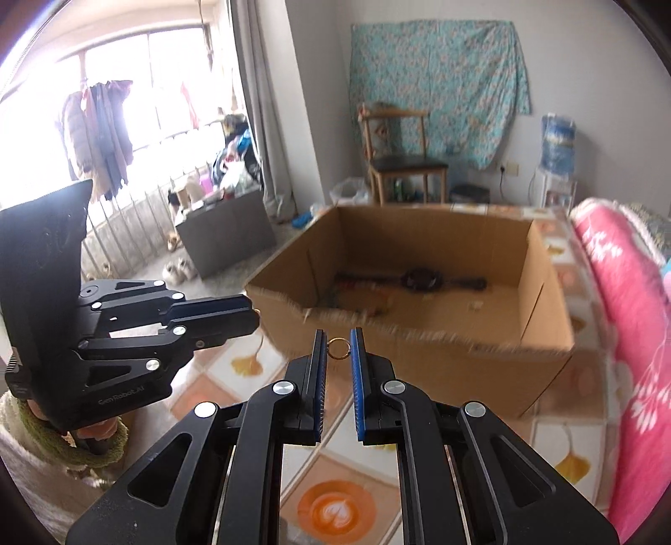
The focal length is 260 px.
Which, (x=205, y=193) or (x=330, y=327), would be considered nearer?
(x=330, y=327)

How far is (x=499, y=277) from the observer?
316mm

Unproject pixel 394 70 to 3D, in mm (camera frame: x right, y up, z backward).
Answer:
(351, 1430, -1360)

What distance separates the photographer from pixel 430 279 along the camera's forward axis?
35.1cm

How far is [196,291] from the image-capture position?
1305mm

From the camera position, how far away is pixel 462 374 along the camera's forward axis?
6.59 inches

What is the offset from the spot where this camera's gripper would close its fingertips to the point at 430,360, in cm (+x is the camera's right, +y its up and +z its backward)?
(6.2, -2.6, -4.3)

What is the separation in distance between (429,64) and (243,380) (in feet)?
6.33

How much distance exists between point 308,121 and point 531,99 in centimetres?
146.4

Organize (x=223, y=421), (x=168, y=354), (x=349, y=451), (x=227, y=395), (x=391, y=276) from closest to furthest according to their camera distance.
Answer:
1. (x=223, y=421)
2. (x=168, y=354)
3. (x=349, y=451)
4. (x=227, y=395)
5. (x=391, y=276)

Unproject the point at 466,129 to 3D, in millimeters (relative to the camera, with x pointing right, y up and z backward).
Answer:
(831, 979, -1394)

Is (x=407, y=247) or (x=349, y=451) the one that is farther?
(x=407, y=247)

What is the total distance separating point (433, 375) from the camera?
183mm

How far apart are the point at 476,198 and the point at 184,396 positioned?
1573 millimetres

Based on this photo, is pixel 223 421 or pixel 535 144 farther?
pixel 535 144

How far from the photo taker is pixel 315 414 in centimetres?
7.3

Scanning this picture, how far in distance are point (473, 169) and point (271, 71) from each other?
4.977ft

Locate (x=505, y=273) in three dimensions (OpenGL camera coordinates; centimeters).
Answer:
(22.5, 0.1, -30.8)

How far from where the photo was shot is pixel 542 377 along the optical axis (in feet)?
0.44

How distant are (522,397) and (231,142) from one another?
216.3 cm

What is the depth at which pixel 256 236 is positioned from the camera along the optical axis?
1457mm

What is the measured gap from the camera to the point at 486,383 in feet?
0.53

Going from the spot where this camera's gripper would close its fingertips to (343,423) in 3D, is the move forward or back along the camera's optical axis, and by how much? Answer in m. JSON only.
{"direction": "forward", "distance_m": 0.091}

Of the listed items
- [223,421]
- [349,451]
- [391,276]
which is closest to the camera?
[223,421]

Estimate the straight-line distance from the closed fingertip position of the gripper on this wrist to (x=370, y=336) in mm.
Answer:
61

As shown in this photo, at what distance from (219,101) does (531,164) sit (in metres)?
2.71

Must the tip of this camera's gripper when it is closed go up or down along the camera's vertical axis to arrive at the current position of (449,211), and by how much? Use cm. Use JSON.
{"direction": "up", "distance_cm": 11.7}
